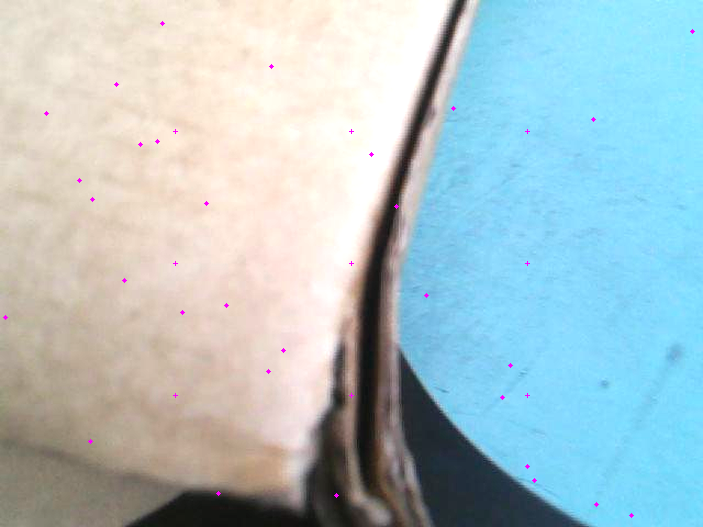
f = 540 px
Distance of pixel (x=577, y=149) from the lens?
approx. 11 inches
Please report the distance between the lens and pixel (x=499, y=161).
approx. 11 inches
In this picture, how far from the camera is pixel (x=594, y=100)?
approx. 12 inches
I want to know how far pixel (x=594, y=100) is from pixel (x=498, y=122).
approx. 2 inches
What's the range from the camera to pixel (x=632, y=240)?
approx. 11 inches
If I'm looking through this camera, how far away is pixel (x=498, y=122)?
approx. 11 inches
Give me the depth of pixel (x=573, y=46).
approx. 12 inches
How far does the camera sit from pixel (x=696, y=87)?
approx. 12 inches
